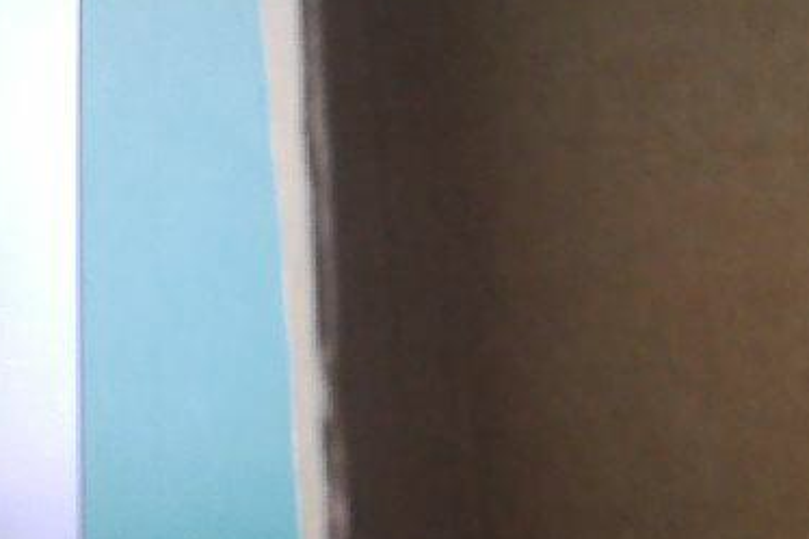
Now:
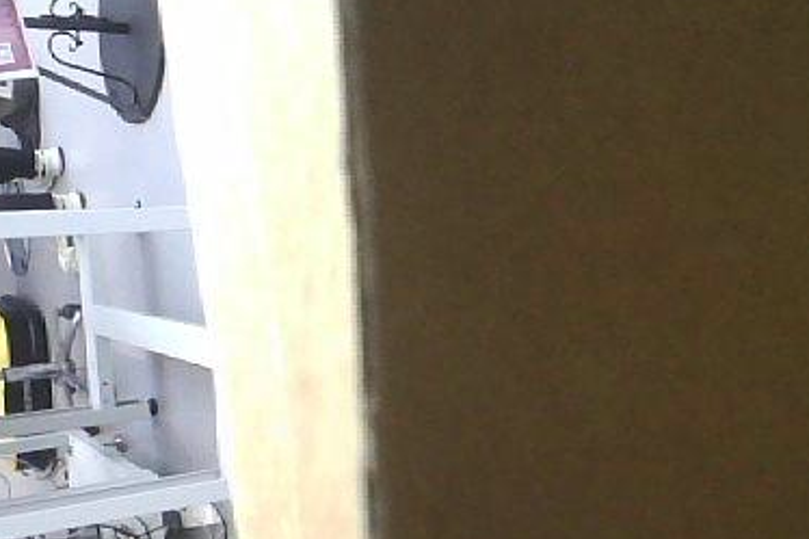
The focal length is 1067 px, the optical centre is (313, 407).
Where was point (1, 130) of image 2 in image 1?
out of view
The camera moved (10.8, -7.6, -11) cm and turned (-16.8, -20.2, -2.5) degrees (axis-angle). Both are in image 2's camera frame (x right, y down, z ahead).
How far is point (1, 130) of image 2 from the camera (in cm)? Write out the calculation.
Match in image 1: out of view, so can't triangulate
Depth: about 357.5 cm
